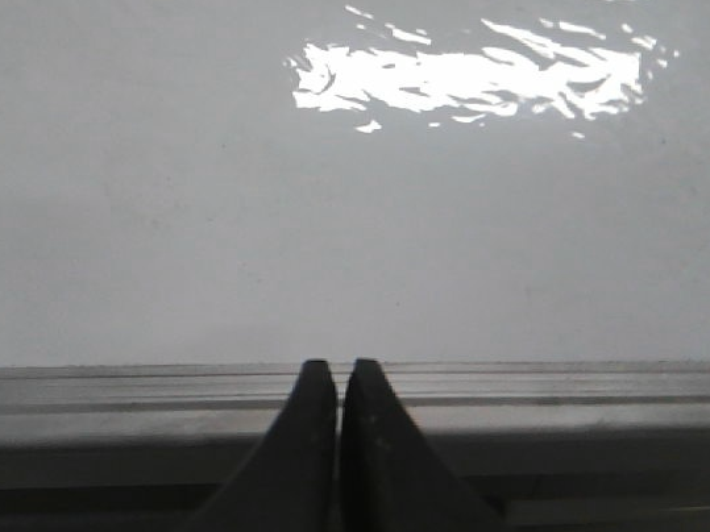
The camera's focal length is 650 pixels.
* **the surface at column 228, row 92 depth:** 21.0 cm
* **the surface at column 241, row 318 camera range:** 20.2 cm
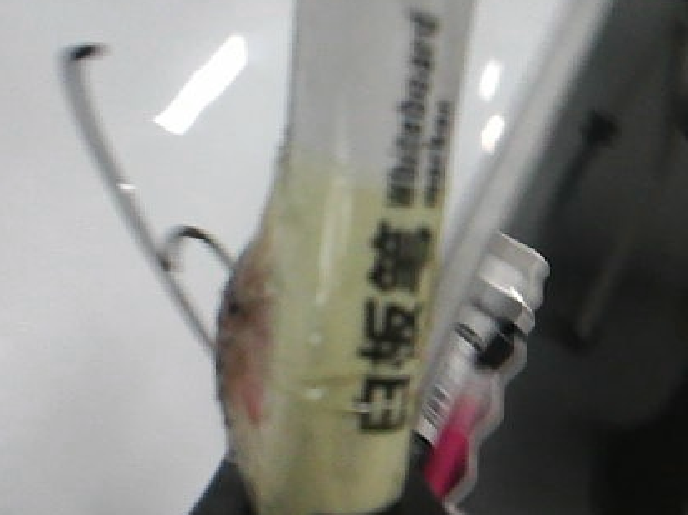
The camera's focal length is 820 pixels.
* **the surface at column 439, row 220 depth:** 9.2 cm
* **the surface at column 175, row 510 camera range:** 20.7 cm
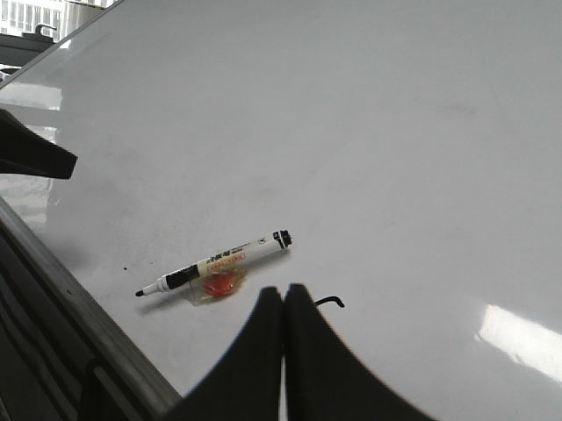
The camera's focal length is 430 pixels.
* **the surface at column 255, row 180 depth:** 43.9 cm
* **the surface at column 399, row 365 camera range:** 28.5 cm
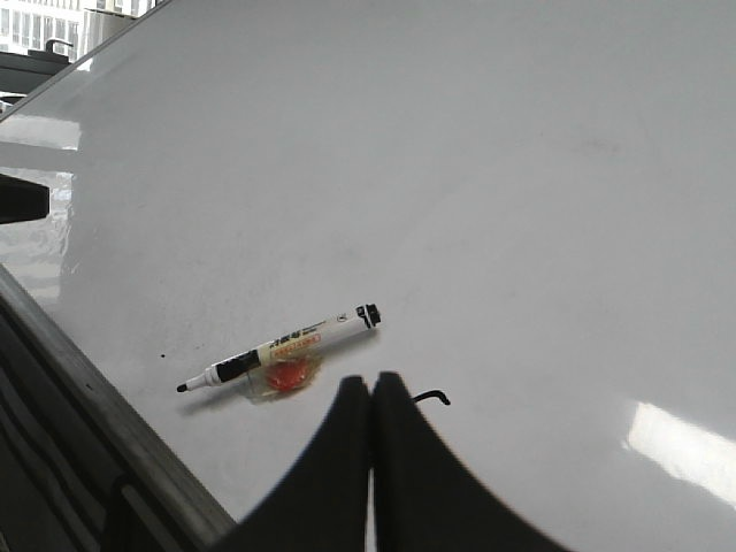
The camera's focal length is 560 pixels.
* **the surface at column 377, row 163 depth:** 48.0 cm
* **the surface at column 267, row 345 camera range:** 36.3 cm
